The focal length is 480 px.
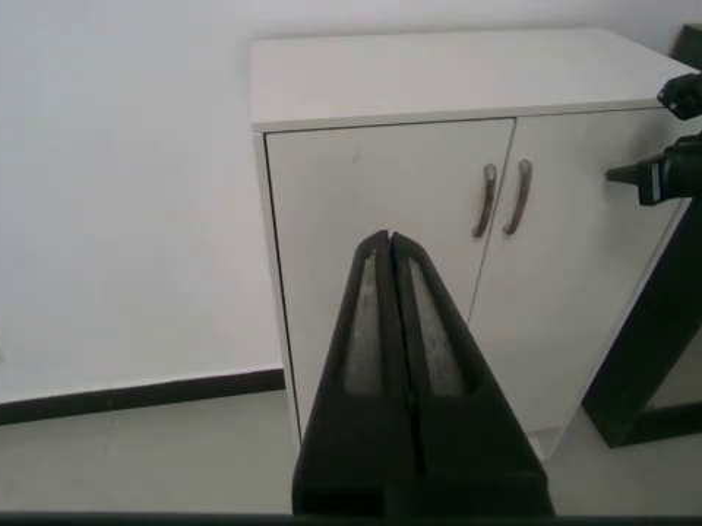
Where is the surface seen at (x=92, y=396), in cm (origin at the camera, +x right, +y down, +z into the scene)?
(-61.9, 32.2, 112.4)

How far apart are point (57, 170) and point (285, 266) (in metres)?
0.457

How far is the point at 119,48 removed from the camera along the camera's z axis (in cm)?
69.7

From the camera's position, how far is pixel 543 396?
3.395ft

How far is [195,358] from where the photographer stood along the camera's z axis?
1.158m

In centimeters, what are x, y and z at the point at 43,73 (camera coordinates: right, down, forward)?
(-45.8, -28.2, 70.1)

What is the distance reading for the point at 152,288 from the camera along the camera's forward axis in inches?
39.47

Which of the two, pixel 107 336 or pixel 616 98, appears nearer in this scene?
pixel 616 98

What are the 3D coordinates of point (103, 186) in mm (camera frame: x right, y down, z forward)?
(-436, -135, 831)

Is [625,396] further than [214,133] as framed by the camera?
Yes

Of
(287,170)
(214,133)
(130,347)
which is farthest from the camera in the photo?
(130,347)

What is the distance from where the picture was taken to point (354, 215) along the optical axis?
62.1 cm

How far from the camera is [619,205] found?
2.233 feet

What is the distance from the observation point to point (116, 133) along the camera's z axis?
0.777 m

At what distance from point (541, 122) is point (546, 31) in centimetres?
32.2

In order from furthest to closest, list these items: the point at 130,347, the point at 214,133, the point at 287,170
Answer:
the point at 130,347, the point at 214,133, the point at 287,170

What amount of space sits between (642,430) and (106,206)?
131.1 cm

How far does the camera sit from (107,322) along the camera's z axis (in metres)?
1.043

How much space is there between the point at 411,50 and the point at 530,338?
54.3 centimetres

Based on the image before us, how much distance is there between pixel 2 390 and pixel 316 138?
1101 millimetres

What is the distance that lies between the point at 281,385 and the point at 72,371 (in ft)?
1.656

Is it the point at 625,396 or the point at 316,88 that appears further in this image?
the point at 625,396

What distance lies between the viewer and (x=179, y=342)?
112.6 centimetres
